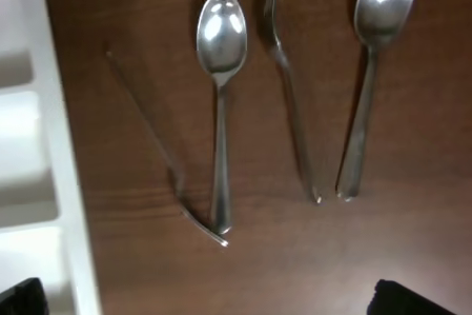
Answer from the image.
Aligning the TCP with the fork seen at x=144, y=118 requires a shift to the left.
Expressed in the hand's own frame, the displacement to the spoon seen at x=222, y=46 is 1.0 centimeters to the right, 4.8 centimeters up and 21.9 centimeters forward.
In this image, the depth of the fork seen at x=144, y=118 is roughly 29.5 centimeters.
